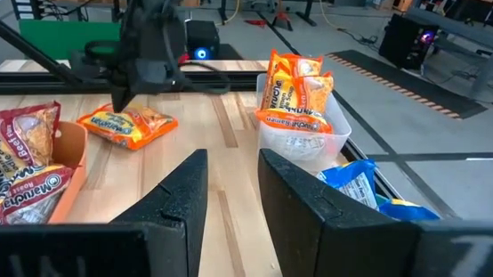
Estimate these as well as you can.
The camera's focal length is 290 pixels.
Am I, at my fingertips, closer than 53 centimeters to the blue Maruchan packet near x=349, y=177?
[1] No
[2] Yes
[2]
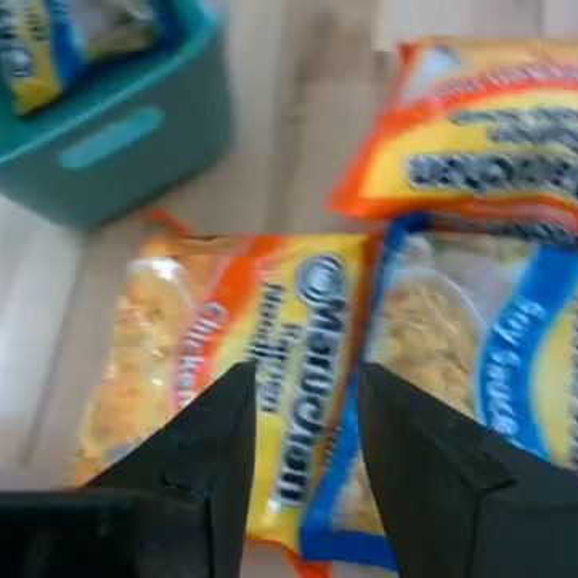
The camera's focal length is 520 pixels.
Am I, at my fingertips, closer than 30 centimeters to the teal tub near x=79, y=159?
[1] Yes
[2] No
[1]
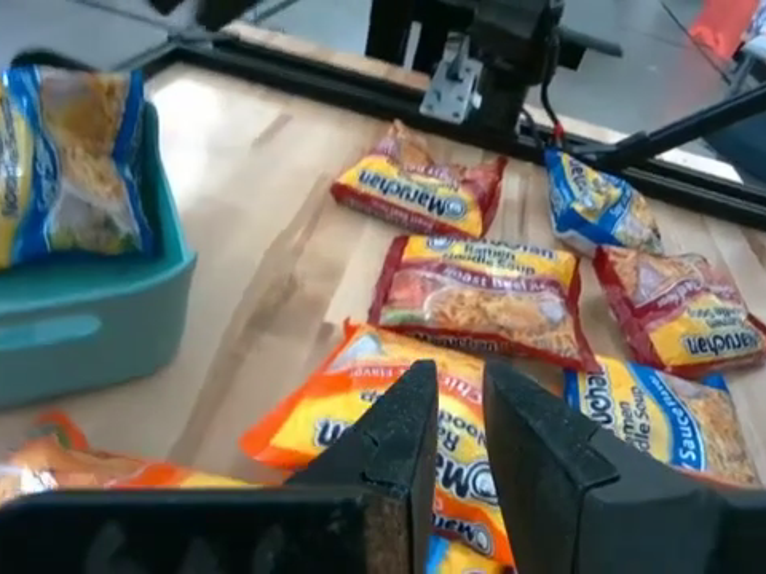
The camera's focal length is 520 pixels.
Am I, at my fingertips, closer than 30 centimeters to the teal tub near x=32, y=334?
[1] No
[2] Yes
[2]
